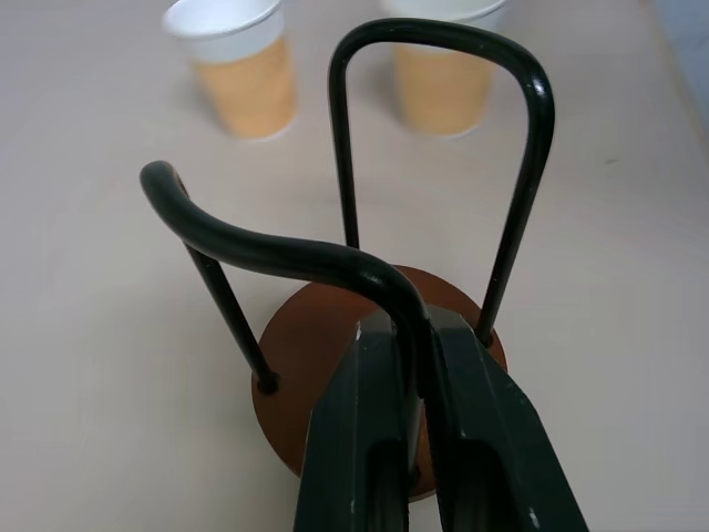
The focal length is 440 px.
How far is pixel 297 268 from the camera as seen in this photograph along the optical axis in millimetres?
67

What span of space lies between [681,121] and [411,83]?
169mm

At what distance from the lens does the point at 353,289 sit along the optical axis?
6.9 centimetres

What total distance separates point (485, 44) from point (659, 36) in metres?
0.315

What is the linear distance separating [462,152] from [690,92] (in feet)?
0.509

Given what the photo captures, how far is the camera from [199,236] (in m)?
0.070

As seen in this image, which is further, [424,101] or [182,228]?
[424,101]

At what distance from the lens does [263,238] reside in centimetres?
6.9

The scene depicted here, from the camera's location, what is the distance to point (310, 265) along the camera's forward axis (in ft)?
0.217

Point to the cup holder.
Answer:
(321, 344)

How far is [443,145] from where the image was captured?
277 mm

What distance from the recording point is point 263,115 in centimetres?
29.3

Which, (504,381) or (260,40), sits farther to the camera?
(260,40)

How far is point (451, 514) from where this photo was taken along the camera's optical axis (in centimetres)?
6.8

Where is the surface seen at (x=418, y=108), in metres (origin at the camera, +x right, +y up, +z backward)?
(0.039, 0.099, -0.269)

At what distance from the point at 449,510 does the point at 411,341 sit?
27mm

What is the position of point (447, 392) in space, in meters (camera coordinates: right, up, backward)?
(0.014, -0.019, -0.065)

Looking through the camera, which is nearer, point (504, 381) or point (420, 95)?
point (504, 381)
